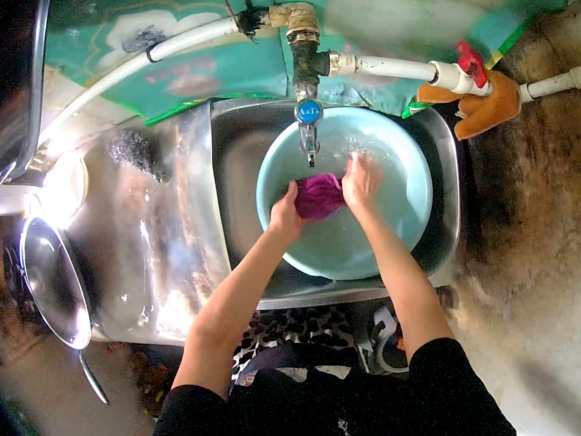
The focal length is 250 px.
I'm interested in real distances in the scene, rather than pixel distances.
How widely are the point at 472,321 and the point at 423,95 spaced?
594mm

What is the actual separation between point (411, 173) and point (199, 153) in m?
0.412

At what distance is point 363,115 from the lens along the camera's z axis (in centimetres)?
44.2

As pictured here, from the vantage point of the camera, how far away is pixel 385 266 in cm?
37.1

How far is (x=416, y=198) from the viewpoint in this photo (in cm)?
45.2

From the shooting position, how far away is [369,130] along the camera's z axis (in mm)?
457

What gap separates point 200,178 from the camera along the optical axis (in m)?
0.416

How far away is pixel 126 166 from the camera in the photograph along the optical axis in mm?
435

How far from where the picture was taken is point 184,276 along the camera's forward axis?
435 millimetres

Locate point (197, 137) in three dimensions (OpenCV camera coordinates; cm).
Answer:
(-17.3, -14.4, 40.6)

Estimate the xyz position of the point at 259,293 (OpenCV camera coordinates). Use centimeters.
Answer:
(-5.3, 12.0, 38.0)

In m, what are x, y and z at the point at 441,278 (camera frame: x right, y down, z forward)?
(0.302, 0.124, 0.420)

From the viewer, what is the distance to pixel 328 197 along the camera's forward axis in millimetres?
495

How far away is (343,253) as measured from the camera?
0.476 m

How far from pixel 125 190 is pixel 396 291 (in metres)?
0.551
